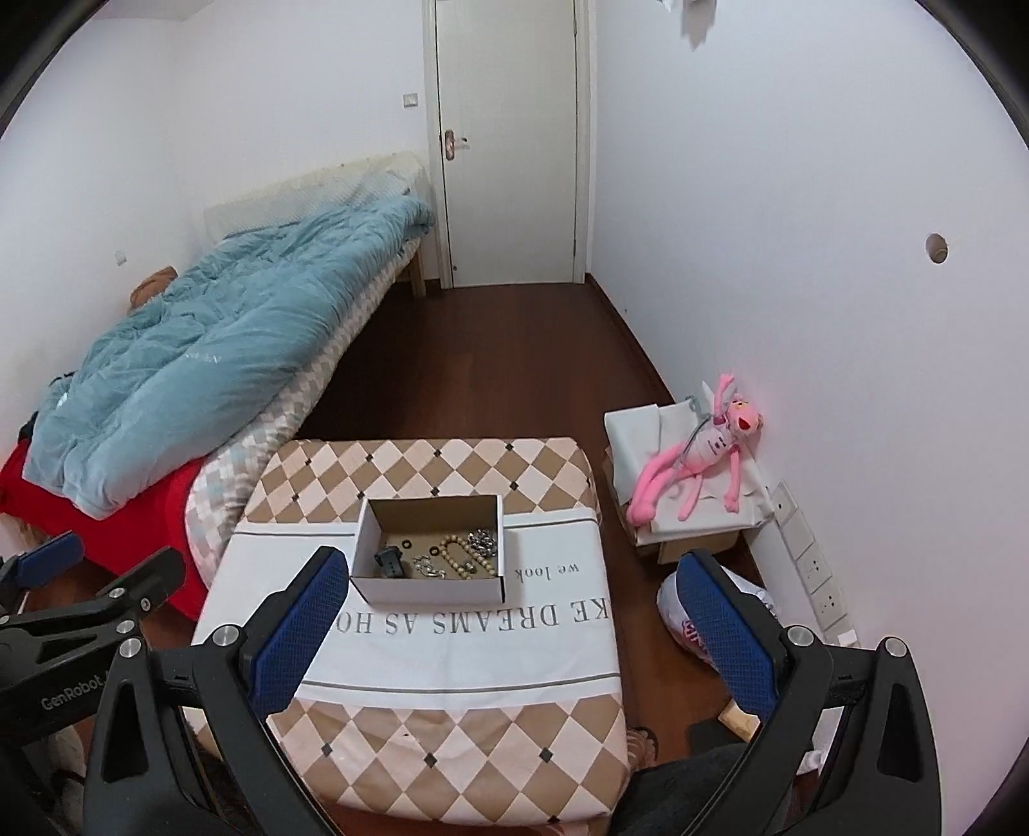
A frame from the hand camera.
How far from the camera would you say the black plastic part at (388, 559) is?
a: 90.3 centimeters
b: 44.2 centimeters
b
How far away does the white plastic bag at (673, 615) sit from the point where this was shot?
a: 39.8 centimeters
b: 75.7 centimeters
b
